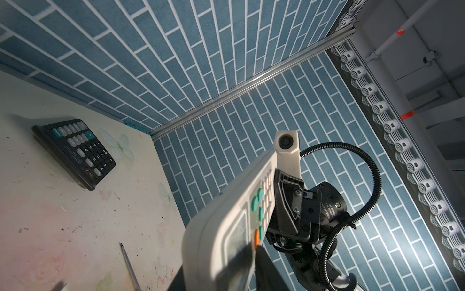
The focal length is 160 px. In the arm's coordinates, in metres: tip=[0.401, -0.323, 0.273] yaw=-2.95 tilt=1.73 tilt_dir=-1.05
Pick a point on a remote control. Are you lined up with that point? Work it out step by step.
Remote control: pixel (226, 227)
Where the gripper would land if lowered straight down: (224, 253)
Offset right in the picture: about -0.029 m
Offset up in the picture: about -0.033 m (as if seen from straight overhead; perspective puts the point's pixel above the landing spot)
Picture right, in the arm's axes = (cos(yaw), sin(yaw)) = (cos(-2.95), sin(-2.95)) = (-0.982, -0.190)
Picture up, in the arm's axes = (-sin(yaw), cos(yaw)) = (0.190, -0.982)
Move = offset right * picture right + offset up * picture up = -0.029 * (-0.982, -0.190) + (-0.033) * (0.190, -0.982) = (0.022, 0.038) m
New position = tip + move = (0.401, -0.323) + (0.022, 0.038) = (0.423, -0.285) m
Length of the move = sqrt(0.022^2 + 0.038^2) = 0.044 m
Lined up (within 0.02 m)? 0.044 >= 0.02, so no
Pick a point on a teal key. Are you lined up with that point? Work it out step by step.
Teal key: pixel (57, 132)
Where the gripper would land if lowered straight down: (224, 253)
Offset right in the picture: about -0.199 m
Offset up in the picture: about 0.202 m
Picture right, in the arm's axes = (cos(yaw), sin(yaw)) = (cos(-2.95), sin(-2.95)) = (-0.982, -0.190)
Picture up, in the arm's axes = (-sin(yaw), cos(yaw)) = (0.190, -0.982)
Move = offset right * picture right + offset up * picture up = -0.199 * (-0.982, -0.190) + 0.202 * (0.190, -0.982) = (0.234, -0.161) m
New position = tip + move = (0.401, -0.323) + (0.234, -0.161) = (0.635, -0.484) m
Length of the move = sqrt(0.234^2 + (-0.161)^2) = 0.284 m
Lined up (within 0.02 m)? 0.284 >= 0.02, so no
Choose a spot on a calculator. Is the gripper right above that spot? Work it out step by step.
Calculator: pixel (75, 153)
Where the gripper would land if lowered straight down: (224, 253)
Offset right in the picture: about -0.160 m
Offset up in the picture: about 0.214 m
Picture right, in the arm's axes = (cos(yaw), sin(yaw)) = (cos(-2.95), sin(-2.95)) = (-0.982, -0.190)
Picture up, in the arm's axes = (-sin(yaw), cos(yaw)) = (0.190, -0.982)
Move = offset right * picture right + offset up * picture up = -0.160 * (-0.982, -0.190) + 0.214 * (0.190, -0.982) = (0.198, -0.180) m
New position = tip + move = (0.401, -0.323) + (0.198, -0.180) = (0.599, -0.503) m
Length of the move = sqrt(0.198^2 + (-0.180)^2) = 0.268 m
Lined up (within 0.02 m)? 0.268 >= 0.02, so no
